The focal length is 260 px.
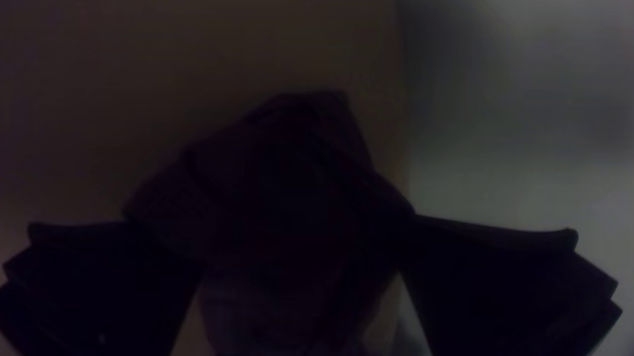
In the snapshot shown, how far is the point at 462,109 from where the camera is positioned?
42.4cm

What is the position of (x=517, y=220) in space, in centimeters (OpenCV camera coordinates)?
(37.3, 8.9, 37.5)

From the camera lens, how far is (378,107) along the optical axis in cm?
29.9

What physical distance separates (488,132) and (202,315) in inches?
19.43

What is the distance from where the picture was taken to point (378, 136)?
302mm

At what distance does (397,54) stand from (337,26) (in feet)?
0.58

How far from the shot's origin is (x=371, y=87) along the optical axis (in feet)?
0.94

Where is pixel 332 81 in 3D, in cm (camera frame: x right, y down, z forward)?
(1.4, -8.6, 22.2)

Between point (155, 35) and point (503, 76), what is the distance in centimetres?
51.7

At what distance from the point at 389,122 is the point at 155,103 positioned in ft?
0.94

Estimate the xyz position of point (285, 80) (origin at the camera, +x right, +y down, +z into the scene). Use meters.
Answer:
(-0.022, -0.069, 0.175)

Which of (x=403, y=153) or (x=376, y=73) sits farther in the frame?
(x=403, y=153)

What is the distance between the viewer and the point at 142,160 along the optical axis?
0.10 meters

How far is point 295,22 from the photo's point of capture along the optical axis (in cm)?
17.9

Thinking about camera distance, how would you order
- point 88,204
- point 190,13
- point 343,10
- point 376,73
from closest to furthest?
point 88,204
point 190,13
point 343,10
point 376,73

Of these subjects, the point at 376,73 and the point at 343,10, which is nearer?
the point at 343,10

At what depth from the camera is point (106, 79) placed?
84 mm

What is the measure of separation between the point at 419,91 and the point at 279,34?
1.265ft

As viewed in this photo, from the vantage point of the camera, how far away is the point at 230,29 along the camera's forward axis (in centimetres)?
13.5

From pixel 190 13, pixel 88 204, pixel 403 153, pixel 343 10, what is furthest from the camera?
pixel 403 153

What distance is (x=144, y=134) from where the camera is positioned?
104 millimetres

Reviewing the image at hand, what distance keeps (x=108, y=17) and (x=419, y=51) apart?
0.52m

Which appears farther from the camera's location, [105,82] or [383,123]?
[383,123]
